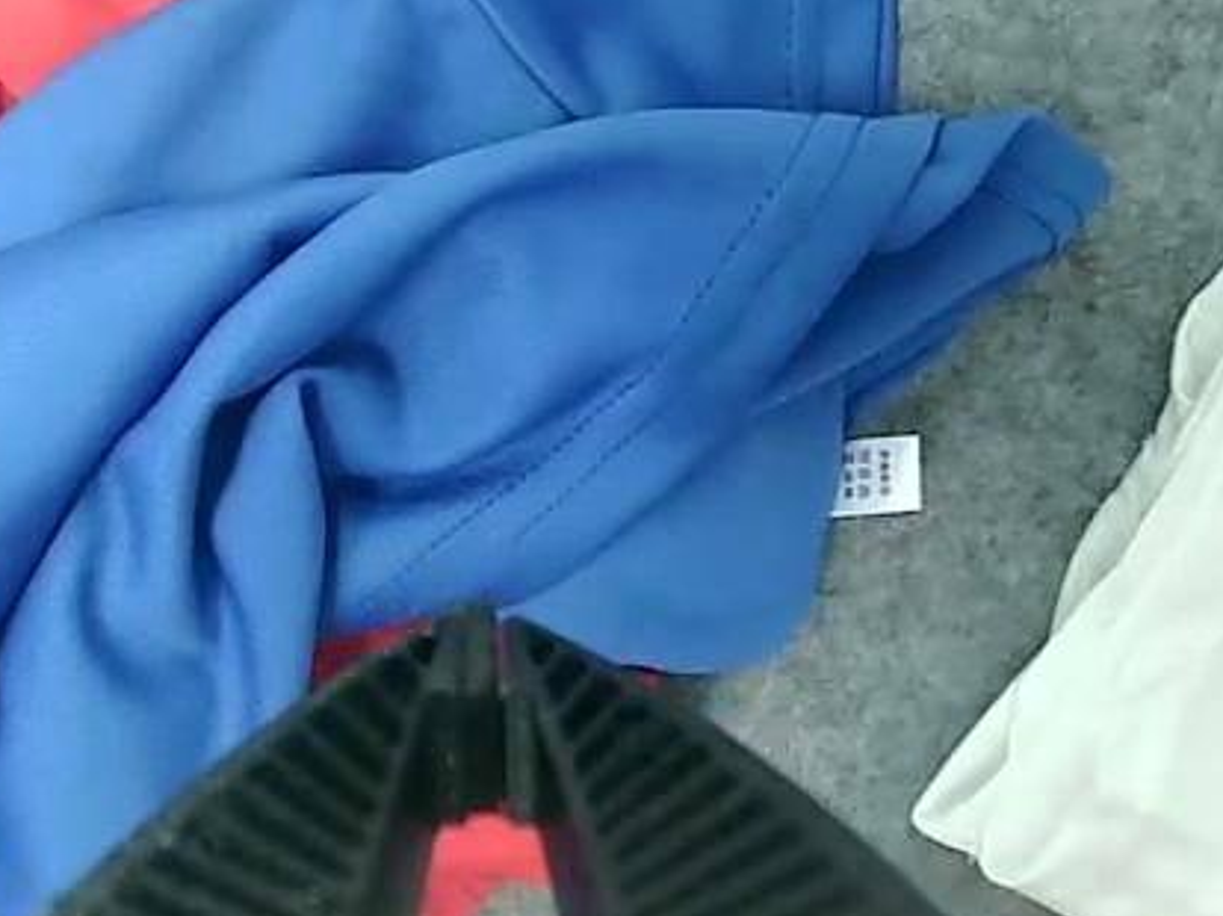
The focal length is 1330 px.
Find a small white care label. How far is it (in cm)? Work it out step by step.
Pixel: (878, 462)
Endpoints: (843, 477), (920, 477)
Span in pixels = 920 - 843 = 77 px
True span ≈ 1.3 cm
Depth = focal length · true span / span in pixels = 1330 · 1.3 / 77 = 22.5 cm
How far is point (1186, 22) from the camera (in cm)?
24.9
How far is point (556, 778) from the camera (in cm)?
10.9
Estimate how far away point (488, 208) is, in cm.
19.9
